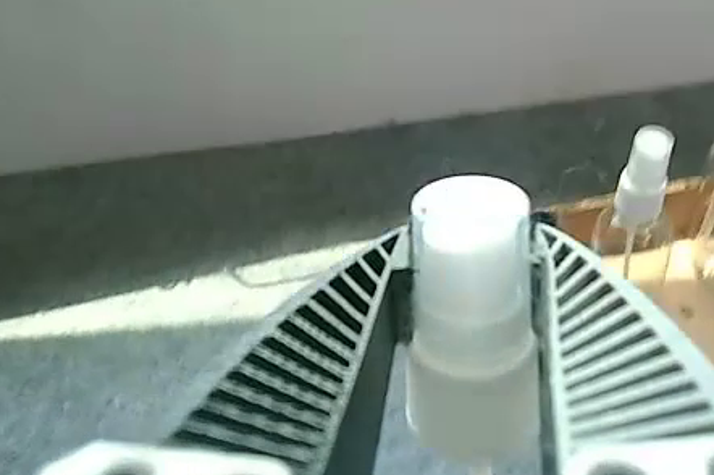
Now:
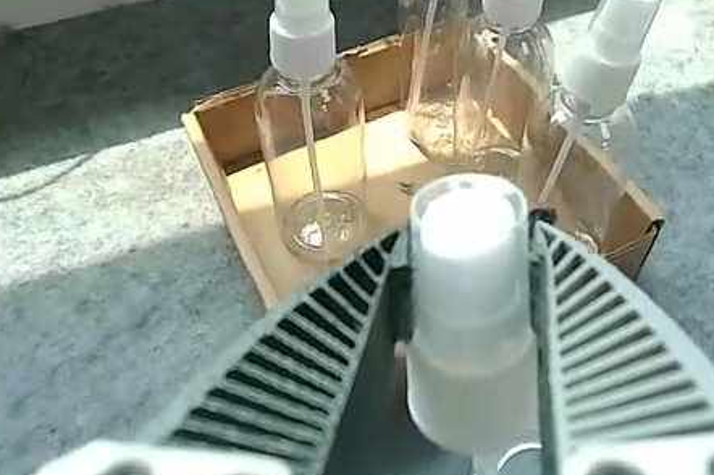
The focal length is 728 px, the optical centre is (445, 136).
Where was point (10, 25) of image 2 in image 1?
[396, 118]
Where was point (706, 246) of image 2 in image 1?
out of view
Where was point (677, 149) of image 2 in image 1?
out of view
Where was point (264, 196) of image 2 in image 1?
hidden
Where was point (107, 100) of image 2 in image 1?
hidden
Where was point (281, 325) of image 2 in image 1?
on the gripper
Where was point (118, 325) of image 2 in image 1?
hidden
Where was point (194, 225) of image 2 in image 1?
hidden
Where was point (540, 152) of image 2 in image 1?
out of view
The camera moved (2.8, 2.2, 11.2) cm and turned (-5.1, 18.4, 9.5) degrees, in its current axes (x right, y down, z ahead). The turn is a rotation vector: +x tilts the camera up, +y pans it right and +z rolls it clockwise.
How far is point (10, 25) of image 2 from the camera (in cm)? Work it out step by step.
Match in image 1: (396, 118)
Lens distortion: small
With the camera's turn undone = (396, 118) rotated by (5.1, -18.4, -9.5) degrees = (139, 78)
Parallax in x = 139 - 10 = 129 px
Pixels from centre = 139 - 445 = -306 px
Depth = (focal length * move right - pixels from centre * move ahead) / parallax = (728 * 2.8 - (-306) * 11.2) / 129 = (2038.4 - (-3427.2)) / 129 = 5465.6 / 129 = 42.4 cm
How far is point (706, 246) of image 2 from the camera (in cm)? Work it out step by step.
Match in image 1: out of view, so can't triangulate
Depth ~ 32.9 cm
